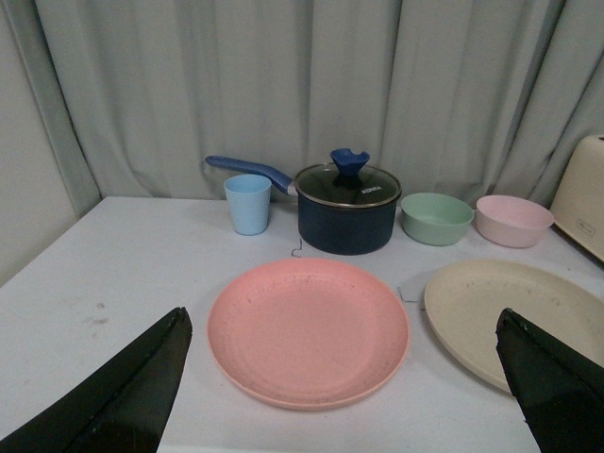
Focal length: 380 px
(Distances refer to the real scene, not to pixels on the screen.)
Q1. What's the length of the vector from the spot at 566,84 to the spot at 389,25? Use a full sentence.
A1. The distance of the spot at 566,84 from the spot at 389,25 is about 29.1 cm.

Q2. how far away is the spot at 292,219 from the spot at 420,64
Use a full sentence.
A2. The distance of the spot at 420,64 from the spot at 292,219 is about 32.3 cm.

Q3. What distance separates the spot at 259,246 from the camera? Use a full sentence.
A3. From the viewpoint of this photo, the spot at 259,246 is 60.4 cm away.

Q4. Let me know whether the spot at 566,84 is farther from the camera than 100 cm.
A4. No

